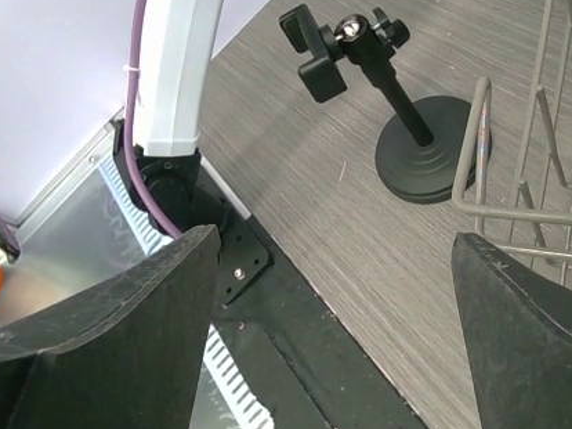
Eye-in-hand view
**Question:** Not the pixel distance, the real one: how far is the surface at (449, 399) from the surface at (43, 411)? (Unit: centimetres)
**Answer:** 38.9 cm

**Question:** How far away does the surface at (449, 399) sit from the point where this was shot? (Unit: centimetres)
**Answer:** 40.8 cm

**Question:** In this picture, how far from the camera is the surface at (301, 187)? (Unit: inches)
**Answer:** 22.6 in

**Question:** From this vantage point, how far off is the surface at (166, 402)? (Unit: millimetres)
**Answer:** 113 mm

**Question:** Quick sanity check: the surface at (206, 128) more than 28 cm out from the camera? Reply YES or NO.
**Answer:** YES

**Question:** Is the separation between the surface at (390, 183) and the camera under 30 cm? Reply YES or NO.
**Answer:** NO

